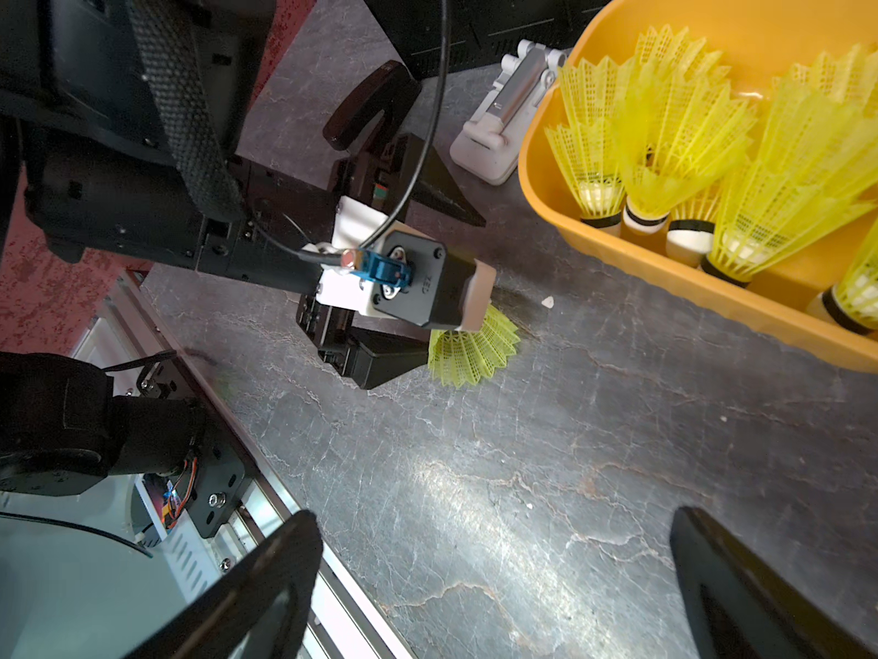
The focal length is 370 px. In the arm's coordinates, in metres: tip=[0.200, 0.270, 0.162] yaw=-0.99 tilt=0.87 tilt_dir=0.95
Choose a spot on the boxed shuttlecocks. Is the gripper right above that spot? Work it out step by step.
Boxed shuttlecocks: pixel (674, 130)
Where the gripper would land: (591, 490)
Offset right in the picture ≈ 0.068 m
Offset up in the picture ≈ 0.178 m
Picture right, in the arm's axes = (cos(yaw), sin(yaw)) = (cos(-0.99), sin(-0.99)) = (0.549, -0.836)
Picture up, in the arm's axes = (-sin(yaw), cos(yaw)) = (0.836, 0.549)
Move = offset right × picture right + offset up × picture up = 0.068 × (0.549, -0.836) + 0.178 × (0.836, 0.549) = (0.186, 0.041) m
Target = tip + move = (0.200, 0.270) + (0.186, 0.041) = (0.386, 0.311) m
Distance to move = √(0.186² + 0.041²) = 0.190 m
Lined up (within 0.02 m)? 0.190 ≥ 0.02, so no
